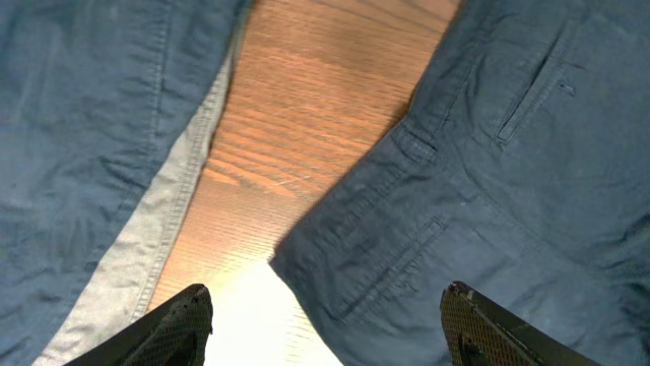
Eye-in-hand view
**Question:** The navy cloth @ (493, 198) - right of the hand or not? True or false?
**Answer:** True

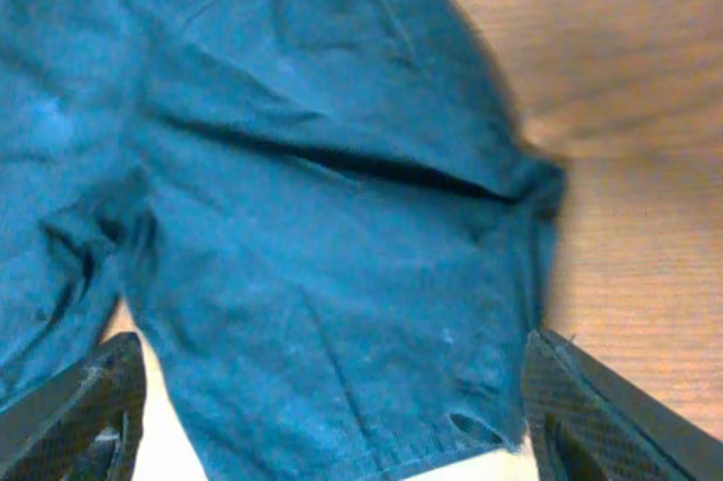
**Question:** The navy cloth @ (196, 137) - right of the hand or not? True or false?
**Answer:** False

